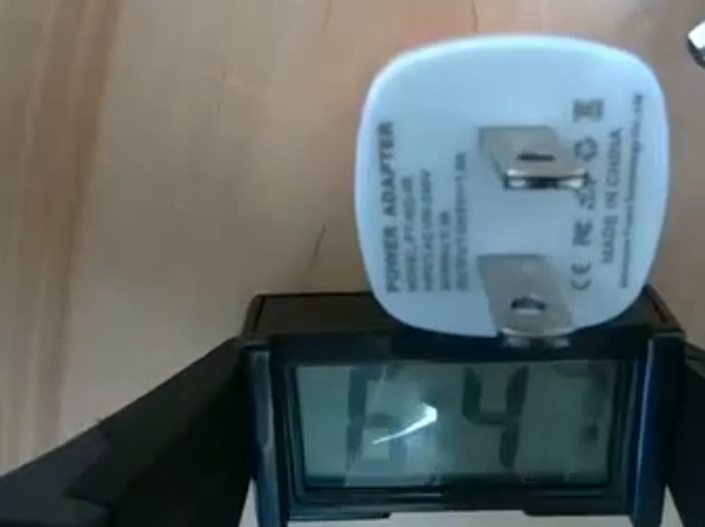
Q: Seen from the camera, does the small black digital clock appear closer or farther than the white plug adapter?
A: farther
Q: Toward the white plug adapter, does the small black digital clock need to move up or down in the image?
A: up
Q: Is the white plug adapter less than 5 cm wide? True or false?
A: true
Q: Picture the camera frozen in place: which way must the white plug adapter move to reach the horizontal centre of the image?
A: left
